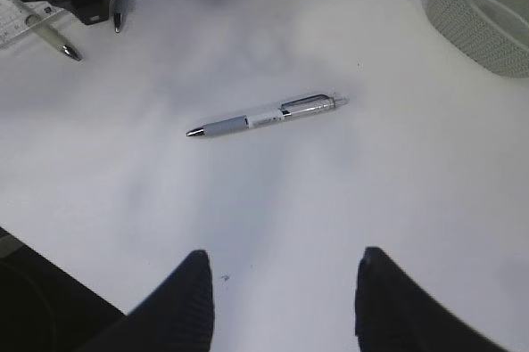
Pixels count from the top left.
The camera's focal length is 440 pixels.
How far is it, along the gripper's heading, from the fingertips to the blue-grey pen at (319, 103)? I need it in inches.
11.4 inches
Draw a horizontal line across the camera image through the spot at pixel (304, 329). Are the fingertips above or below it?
above
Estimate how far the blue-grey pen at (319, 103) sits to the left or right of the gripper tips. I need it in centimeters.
right by 3.9 centimeters
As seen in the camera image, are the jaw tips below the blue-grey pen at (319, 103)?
yes
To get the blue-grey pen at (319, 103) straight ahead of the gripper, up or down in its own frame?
down
